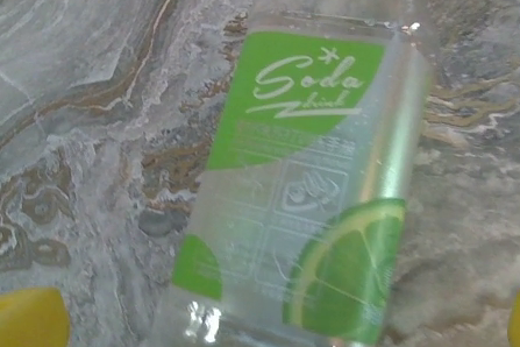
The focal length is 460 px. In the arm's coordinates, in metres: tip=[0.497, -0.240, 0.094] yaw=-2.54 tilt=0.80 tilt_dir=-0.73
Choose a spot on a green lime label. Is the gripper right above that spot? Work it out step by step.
Green lime label: at (304, 202)
Going straight down, the gripper lands at: (298, 313)
Offset right in the image ≈ 0.003 m
Offset up in the image ≈ 0.025 m
Image right, in the arm's axes = (cos(yaw), sin(yaw)) = (cos(-2.54), sin(-2.54)) = (-0.824, -0.566)
Image up, in the arm's axes = (-sin(yaw), cos(yaw)) = (0.566, -0.824)
Move = offset right * image right + offset up * image up = 0.003 * (-0.824, -0.566) + 0.025 * (0.566, -0.824) = (0.012, -0.022) m
Goal = tip + move = (0.497, -0.240) + (0.012, -0.022) = (0.509, -0.262) m
Distance to move = sqrt(0.012^2 + (-0.022)^2) = 0.025 m
Lined up (within 0.02 m)? 0.025 >= 0.02, so no
